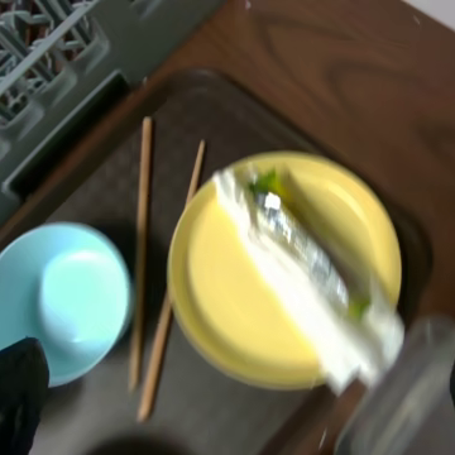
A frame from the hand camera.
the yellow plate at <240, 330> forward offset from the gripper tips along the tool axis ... 20.3 centimeters.
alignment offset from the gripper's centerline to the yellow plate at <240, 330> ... 0.4 centimeters left, 15.0 centimeters down.
